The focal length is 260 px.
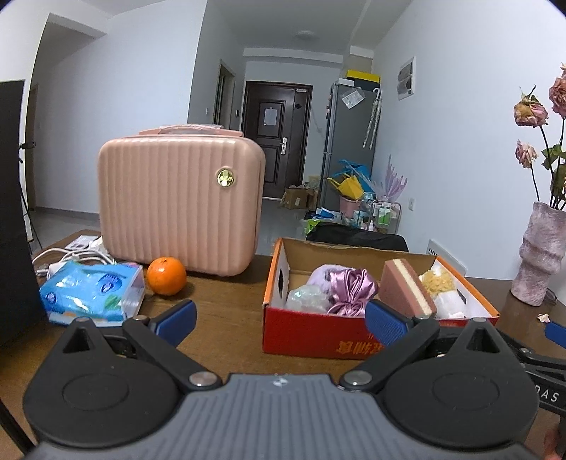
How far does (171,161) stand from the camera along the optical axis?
0.38 metres

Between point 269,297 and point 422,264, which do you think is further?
point 422,264

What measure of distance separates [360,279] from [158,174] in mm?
345

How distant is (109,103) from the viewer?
2277 millimetres

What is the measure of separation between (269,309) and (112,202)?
348 millimetres

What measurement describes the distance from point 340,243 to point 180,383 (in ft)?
4.03

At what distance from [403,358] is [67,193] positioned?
395.3cm

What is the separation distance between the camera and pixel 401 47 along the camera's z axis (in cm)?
185.1

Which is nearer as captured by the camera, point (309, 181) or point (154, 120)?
point (154, 120)

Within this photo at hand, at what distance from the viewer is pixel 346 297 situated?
33.4 centimetres

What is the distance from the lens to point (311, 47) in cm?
348.8

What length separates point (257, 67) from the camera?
4025mm

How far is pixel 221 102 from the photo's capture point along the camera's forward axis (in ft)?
11.61

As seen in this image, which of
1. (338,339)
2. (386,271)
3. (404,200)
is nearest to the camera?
(338,339)

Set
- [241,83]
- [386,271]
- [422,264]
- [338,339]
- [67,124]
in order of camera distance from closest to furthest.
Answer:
[338,339] < [386,271] < [422,264] < [67,124] < [241,83]

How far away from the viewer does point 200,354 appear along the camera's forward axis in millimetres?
282

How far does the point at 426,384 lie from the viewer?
0.166 ft

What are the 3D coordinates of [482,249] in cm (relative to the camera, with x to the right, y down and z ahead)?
(88.2, 5.6, 91.5)

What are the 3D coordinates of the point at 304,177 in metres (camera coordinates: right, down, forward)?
(0.409, -1.071, 4.710)

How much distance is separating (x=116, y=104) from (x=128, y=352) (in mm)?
3247

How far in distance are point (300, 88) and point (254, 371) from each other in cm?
481.2

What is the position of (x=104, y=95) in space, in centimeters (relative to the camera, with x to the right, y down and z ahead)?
(-207.2, -165.8, 224.1)

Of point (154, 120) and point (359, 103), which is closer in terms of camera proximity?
point (154, 120)
